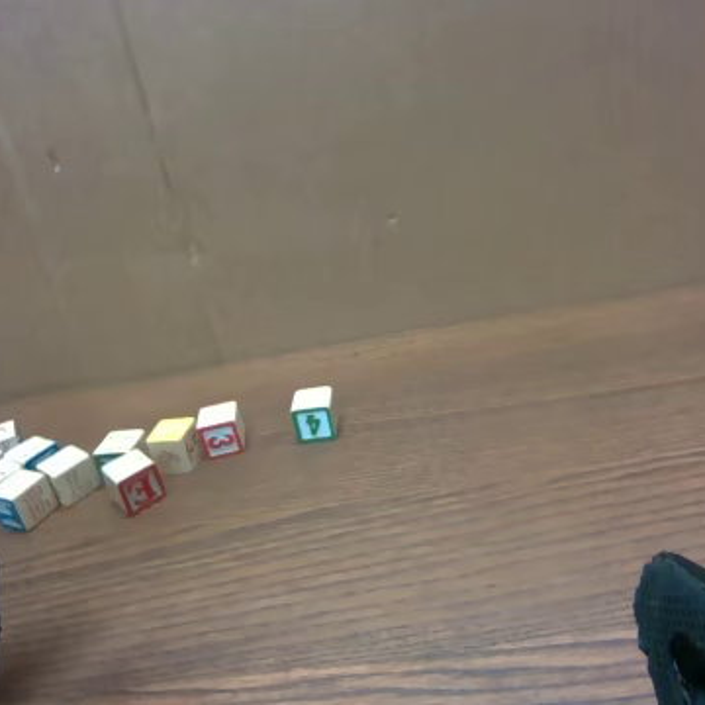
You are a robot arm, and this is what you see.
A gripper heading camera-right to come level with the red-lettered cube at (218,422) halts here. Which error is this, overshot or stopped short?

Overshot.

If you stood where the camera is, facing the same way, which way, right or left, would you turn your head to look straight at the red-lettered cube at (218,422)?

Left.

